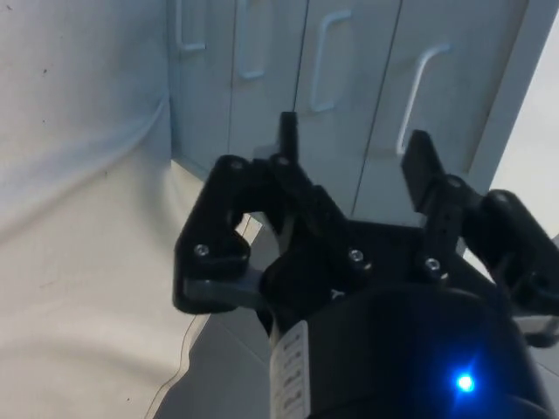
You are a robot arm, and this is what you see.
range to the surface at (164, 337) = 72.7 cm
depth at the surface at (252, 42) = 42.8 cm
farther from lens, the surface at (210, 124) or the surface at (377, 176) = the surface at (210, 124)
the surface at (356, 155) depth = 38.8 cm
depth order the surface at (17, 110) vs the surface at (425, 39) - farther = the surface at (17, 110)
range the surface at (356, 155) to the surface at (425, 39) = 9.8 cm
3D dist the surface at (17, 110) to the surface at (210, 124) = 16.5 cm
